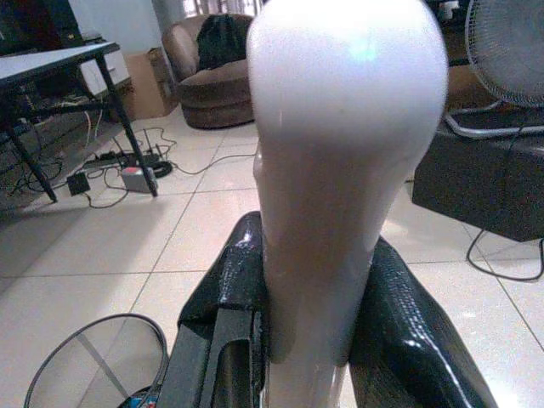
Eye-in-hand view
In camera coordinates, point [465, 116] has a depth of 108.1 centimeters.
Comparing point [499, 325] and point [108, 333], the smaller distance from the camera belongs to point [108, 333].
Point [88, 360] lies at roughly 67.7 centimeters from the camera.
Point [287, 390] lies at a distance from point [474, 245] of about 113.6 centimeters.
